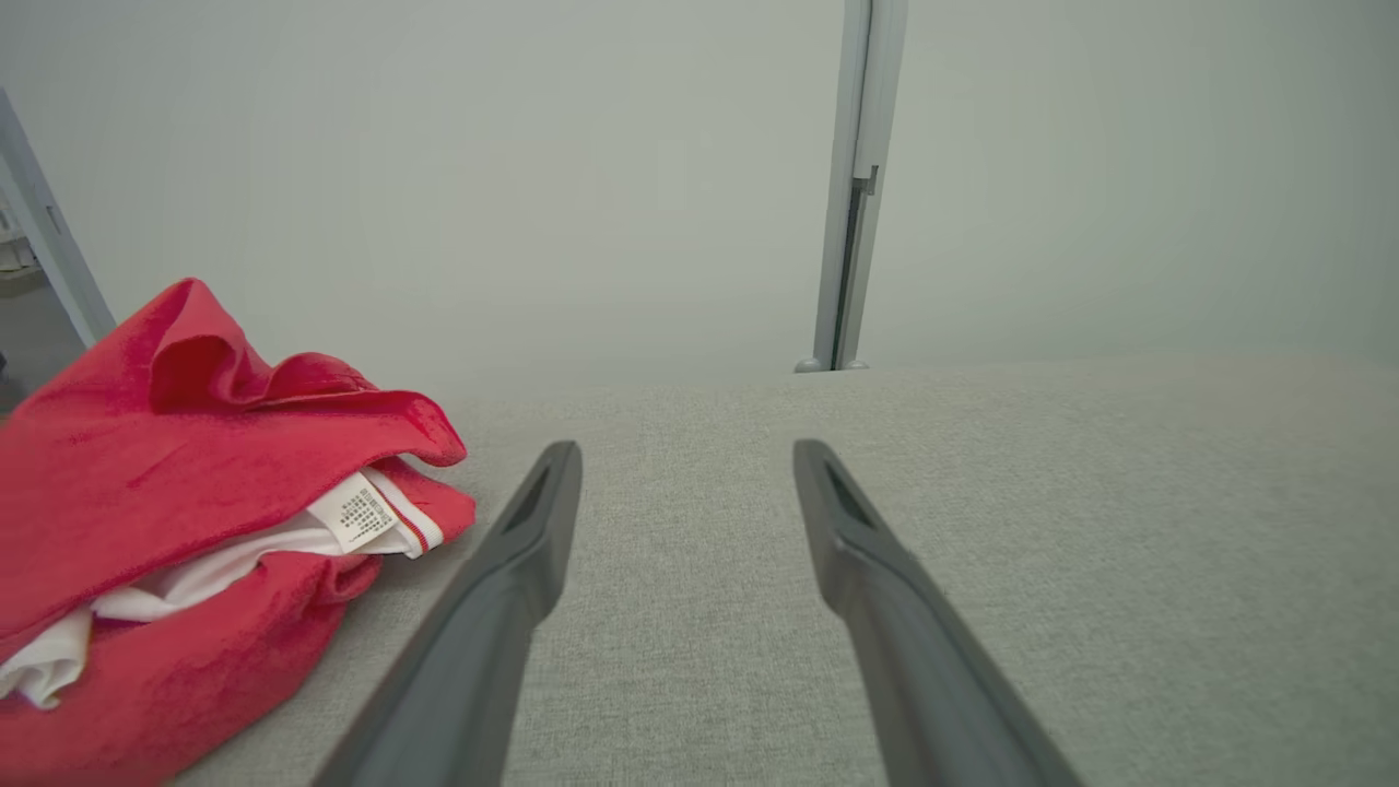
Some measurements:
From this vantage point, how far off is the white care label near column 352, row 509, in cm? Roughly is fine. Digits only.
23
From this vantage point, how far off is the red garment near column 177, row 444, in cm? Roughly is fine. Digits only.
21
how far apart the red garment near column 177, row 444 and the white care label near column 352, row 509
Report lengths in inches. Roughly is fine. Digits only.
3
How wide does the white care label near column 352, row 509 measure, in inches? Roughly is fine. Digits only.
1
